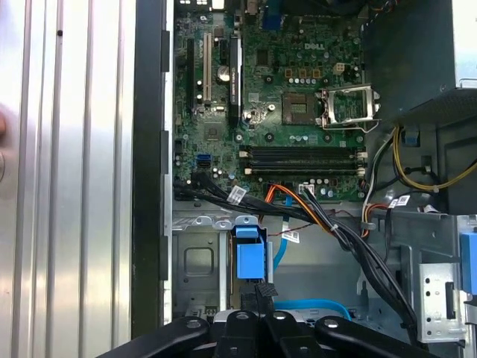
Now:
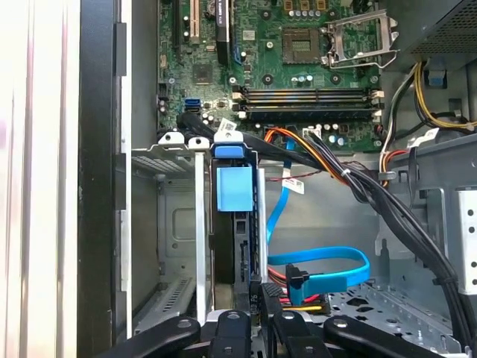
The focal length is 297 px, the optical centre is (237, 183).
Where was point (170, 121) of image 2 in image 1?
[183, 172]
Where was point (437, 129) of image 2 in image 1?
[408, 196]
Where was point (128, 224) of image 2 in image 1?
[168, 290]
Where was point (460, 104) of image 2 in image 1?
[431, 160]
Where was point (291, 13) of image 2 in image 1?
[291, 80]
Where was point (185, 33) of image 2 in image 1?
[199, 96]
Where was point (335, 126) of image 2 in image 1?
[326, 180]
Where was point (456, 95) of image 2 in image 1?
[427, 152]
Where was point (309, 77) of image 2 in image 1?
[305, 137]
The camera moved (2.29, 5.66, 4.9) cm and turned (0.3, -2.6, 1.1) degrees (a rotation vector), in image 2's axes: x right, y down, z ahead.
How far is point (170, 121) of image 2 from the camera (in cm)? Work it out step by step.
Match in image 1: (183, 172)
Lens distortion: small
Without the rotation = (183, 172) rotated by (-0.3, 2.6, -1.1) degrees = (197, 175)
Parallax in y = 175 − 121 = 54 px
Pixels from centre = 175 − 183 = -8 px
Depth = (focal length × move down − pixels from centre × move ahead) ÷ parallax = (297 × 5.66 − (-8) × 4.9) ÷ 54 = (1681.02 − (-39.2)) ÷ 54 = 1720.22 ÷ 54 = 31.9 cm
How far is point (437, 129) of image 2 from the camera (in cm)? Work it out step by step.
Match in image 1: (408, 196)
Lens distortion: small
Without the rotation = (408, 196) rotated by (-0.3, 2.6, -1.1) degrees = (427, 194)
Parallax in y = 194 − 129 = 65 px
Pixels from centre = 194 − 183 = 11 px
Depth = (focal length × move down − pixels from centre × move ahead) ÷ parallax = (297 × 5.66 − 11 × 4.9) ÷ 65 = (1681.02 − 53.9) ÷ 65 = 1627.12 ÷ 65 = 25.0 cm
